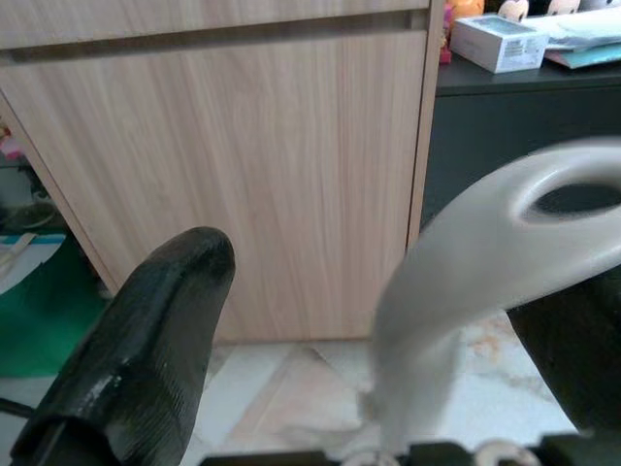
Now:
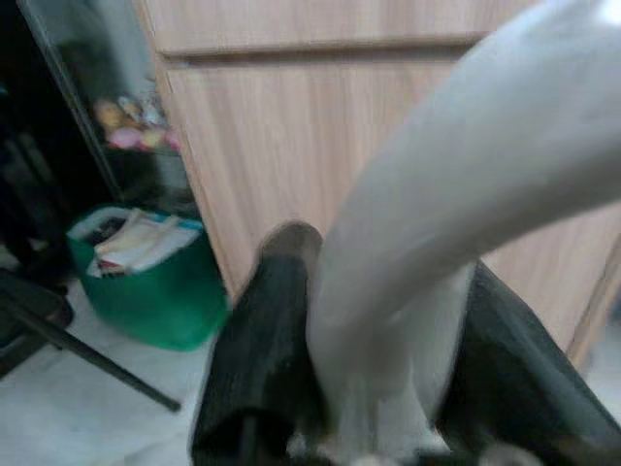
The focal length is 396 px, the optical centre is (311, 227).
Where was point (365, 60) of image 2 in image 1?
[197, 45]
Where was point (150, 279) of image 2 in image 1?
[13, 302]
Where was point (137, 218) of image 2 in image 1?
out of view
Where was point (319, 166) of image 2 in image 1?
[176, 146]
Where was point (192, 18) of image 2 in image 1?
[9, 12]
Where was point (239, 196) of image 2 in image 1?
[101, 190]
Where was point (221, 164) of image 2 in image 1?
[75, 160]
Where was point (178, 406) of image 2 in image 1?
hidden
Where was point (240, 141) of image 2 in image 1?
[90, 133]
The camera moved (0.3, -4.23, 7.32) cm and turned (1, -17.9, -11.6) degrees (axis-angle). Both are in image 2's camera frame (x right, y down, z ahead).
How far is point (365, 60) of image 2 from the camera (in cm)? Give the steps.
Same point in image 1: (197, 45)
Lens distortion: small
Without the rotation = (197, 45) rotated by (-1, 17.9, 11.6) degrees = (360, 51)
Parallax in y = 51 − 60 = -9 px, too small to triangulate
Depth ≈ 39.6 cm
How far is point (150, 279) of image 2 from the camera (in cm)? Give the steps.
Same point in image 1: (13, 302)
Lens distortion: small
Without the rotation = (13, 302) rotated by (-1, 17.9, 11.6) degrees = (166, 256)
Parallax in y = 256 − 279 = -23 px
Pixels from centre = 256 − 227 = 29 px
Depth = (focal length × move down − pixels from centre × move ahead) ÷ parallax = (396 × (-4.23) − 29 × 7.32) ÷ (-23) = (-1675.08 − 212.28) ÷ (-23) = -1887.36 ÷ (-23) = 82.1 cm
